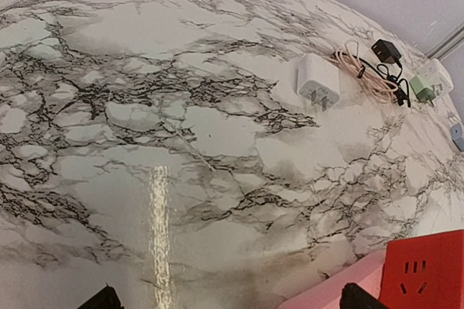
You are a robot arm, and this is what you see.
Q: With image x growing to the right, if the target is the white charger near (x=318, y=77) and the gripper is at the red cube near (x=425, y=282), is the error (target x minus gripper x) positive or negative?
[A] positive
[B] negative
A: [B] negative
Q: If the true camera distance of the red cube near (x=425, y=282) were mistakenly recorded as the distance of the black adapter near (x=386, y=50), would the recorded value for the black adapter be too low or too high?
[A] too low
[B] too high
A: [A] too low
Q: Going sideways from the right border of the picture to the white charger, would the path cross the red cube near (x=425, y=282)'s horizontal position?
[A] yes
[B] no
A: [A] yes
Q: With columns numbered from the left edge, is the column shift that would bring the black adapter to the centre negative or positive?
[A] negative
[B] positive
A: [A] negative
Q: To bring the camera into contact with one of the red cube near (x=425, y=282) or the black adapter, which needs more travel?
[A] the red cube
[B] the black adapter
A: [B] the black adapter
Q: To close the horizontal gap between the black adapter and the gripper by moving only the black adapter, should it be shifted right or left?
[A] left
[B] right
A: [A] left
